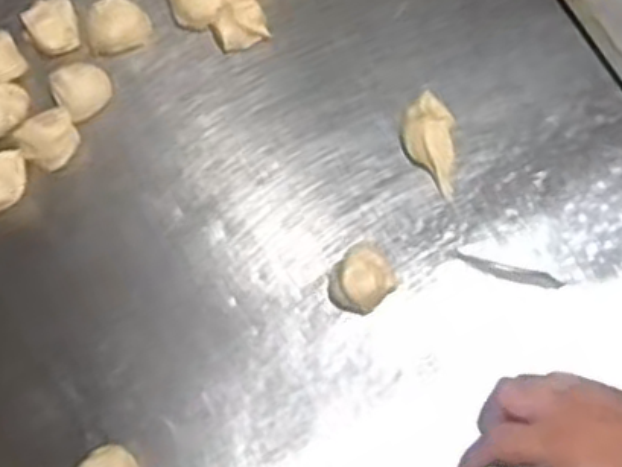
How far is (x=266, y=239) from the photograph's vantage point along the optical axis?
0.76 metres

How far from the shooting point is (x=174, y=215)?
76.9 cm

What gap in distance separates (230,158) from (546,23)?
0.905ft

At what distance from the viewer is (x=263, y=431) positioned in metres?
0.72

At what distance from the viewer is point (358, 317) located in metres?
0.74

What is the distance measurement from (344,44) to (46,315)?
30.2 centimetres

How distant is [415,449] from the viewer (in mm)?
703

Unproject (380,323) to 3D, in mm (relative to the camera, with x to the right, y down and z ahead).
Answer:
(53, 66, 741)

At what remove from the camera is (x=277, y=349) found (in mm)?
740

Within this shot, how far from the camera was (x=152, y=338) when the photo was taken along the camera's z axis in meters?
0.74

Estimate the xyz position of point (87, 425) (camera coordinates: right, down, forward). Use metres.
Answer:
(-0.154, 0.133, 0.735)

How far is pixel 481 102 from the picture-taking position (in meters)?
0.76

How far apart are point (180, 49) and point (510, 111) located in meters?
0.27

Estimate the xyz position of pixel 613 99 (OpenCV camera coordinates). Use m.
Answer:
(0.236, -0.104, 0.746)

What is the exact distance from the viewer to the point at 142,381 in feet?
2.42

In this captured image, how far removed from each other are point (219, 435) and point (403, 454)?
13.0cm

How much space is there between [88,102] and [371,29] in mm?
226

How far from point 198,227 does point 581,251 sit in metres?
0.29
